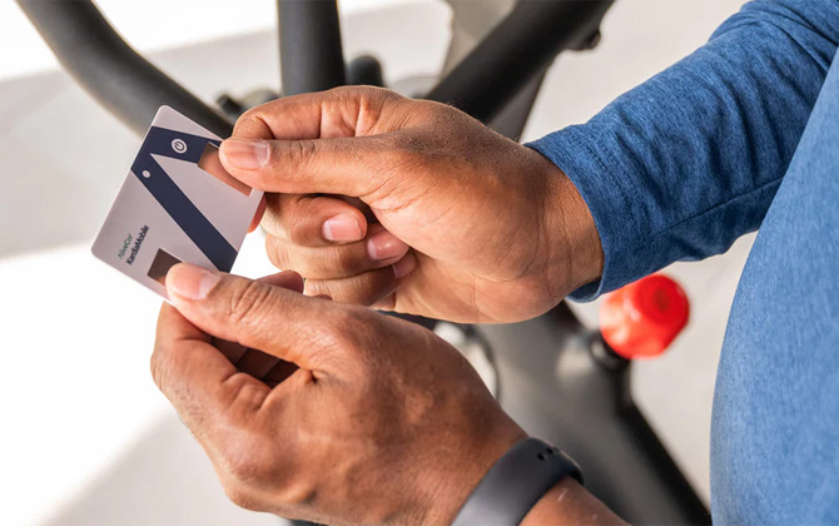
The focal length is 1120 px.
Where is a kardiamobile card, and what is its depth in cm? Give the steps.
Location: (175, 207)
Edges: (140, 282), (208, 132)
Apparent size = √((208 − 140)² + (282 − 132)²) = 165 px
Physical size ≈ 8.4 cm
Distance = focal length × physical size ÷ apparent size = 1120 × 8.4 ÷ 165 = 57.0 cm
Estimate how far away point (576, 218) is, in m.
0.61
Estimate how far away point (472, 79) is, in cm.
63.6
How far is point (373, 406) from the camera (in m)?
0.49
